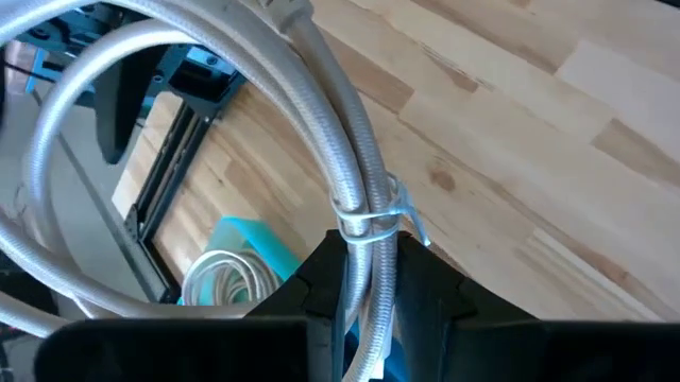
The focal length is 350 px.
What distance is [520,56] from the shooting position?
37.5cm

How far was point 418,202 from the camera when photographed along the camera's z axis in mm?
431

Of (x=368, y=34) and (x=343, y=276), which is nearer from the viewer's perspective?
(x=343, y=276)

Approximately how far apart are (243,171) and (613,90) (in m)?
0.51

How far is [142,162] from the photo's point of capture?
2.455ft

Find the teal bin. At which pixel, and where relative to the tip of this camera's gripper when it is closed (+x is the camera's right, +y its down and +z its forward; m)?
[256, 239], offset (-0.137, 0.047, 0.395)

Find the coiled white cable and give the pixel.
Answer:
(356, 181)

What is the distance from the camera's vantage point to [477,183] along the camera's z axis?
15.52 inches

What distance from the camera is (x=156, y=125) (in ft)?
2.38

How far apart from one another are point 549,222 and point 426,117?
183 millimetres

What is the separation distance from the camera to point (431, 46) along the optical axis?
1.404ft

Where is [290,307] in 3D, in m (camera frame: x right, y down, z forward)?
(-0.009, 0.020, 0.062)

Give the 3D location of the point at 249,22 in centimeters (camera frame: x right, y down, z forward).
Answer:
(-2.4, -4.4, 8.8)

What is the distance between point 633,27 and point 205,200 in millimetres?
646

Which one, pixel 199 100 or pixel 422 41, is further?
pixel 199 100

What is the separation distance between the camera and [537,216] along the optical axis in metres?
0.36

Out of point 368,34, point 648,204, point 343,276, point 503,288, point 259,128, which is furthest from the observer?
point 259,128

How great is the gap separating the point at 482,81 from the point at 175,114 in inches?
22.80

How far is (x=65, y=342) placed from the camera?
1.35 inches

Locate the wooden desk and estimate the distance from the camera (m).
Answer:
(510, 117), 0.379 m
